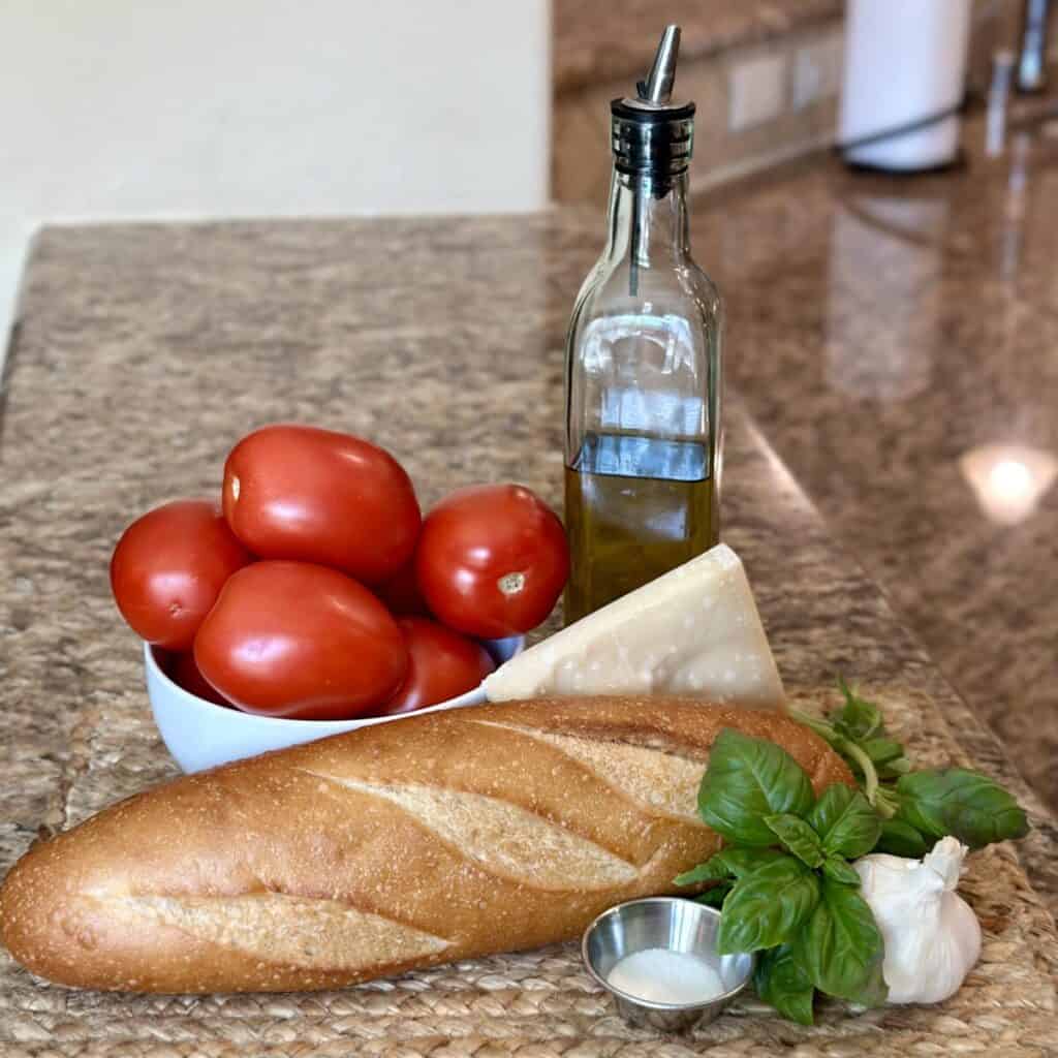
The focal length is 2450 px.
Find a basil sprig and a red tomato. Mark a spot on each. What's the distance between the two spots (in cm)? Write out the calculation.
Basil sprig: at (819, 844), depth ≈ 91.7 cm
Red tomato: at (301, 643), depth ≈ 97.2 cm
Difference in the image plane ≈ 21.2 cm
Depth difference = 97.2 - 91.7 = 5.5 cm
Distance = sqrt(difference in the image plane^2 + depth difference^2) = sqrt(21.2^2 + 5.5^2) = 21.9 cm
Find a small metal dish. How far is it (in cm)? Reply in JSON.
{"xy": [672, 936], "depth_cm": 94.3}
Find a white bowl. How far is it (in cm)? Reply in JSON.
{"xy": [251, 732], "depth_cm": 98.9}
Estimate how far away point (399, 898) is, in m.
0.936
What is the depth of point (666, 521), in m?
1.099
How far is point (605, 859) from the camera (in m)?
0.953
